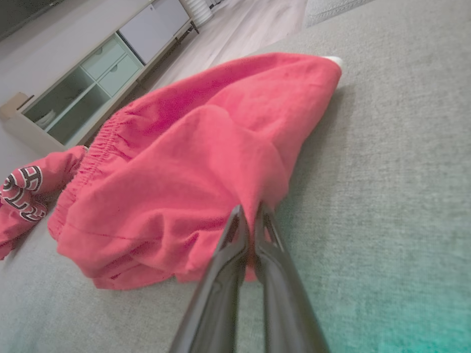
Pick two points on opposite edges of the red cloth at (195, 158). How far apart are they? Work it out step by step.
Physical size: about 17.2 cm
Edge pixels: (80, 268), (304, 55)
Size in pixels = sqrt((304 - 80)^2 + (268 - 55)^2) = 309 px
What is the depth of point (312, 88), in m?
0.13
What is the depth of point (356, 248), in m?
0.10
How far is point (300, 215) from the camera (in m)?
0.12
